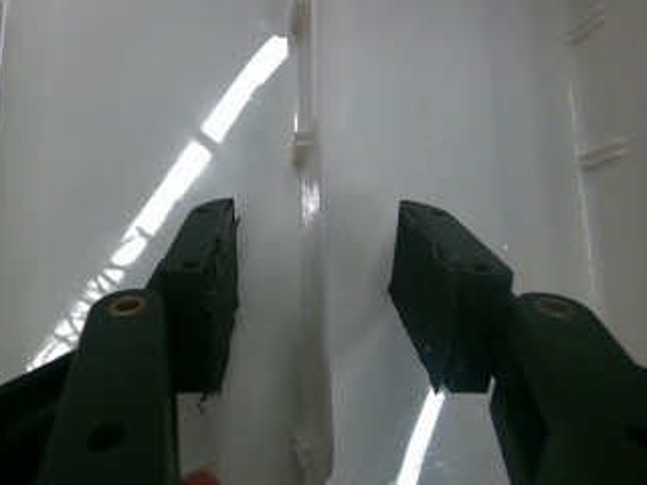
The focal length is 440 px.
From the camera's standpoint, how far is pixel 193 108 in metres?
0.12

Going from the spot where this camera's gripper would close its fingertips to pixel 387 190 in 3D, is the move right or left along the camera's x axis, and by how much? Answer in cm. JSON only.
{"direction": "right", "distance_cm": 2.1}

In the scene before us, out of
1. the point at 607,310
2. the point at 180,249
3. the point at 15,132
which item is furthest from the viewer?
the point at 607,310

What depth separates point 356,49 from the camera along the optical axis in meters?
0.13

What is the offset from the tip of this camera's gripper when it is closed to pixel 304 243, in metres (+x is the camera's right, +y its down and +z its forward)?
(-0.001, 0.005, 0.007)

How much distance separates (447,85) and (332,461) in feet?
0.35

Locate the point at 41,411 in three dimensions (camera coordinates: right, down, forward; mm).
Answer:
(-42, 25, 62)

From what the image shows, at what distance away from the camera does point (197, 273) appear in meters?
0.07

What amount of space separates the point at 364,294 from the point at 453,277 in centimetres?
4.3

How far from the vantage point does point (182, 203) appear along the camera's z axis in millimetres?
111

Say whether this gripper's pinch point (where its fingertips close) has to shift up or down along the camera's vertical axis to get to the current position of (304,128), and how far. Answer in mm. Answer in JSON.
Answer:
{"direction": "up", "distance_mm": 26}

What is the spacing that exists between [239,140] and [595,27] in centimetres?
10.9

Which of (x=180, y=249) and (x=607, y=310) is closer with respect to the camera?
(x=180, y=249)

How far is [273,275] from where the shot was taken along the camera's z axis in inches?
4.43

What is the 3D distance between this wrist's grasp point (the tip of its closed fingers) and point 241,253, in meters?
0.02

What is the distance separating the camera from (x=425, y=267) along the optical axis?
0.281 ft

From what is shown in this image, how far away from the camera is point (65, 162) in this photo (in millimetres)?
107

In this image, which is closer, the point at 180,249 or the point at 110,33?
the point at 180,249

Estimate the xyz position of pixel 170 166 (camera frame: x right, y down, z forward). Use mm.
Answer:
(-40, -20, 112)

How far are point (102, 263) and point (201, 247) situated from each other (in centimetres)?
4.3

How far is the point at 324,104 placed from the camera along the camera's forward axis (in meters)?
0.12

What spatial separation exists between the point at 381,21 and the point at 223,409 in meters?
0.12

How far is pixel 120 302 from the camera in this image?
7.0cm

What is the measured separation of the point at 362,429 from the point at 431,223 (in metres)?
0.06

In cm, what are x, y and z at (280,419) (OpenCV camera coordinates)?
(-1.1, 4.4, 10.8)

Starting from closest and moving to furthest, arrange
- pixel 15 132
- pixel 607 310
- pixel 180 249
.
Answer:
pixel 180 249, pixel 15 132, pixel 607 310
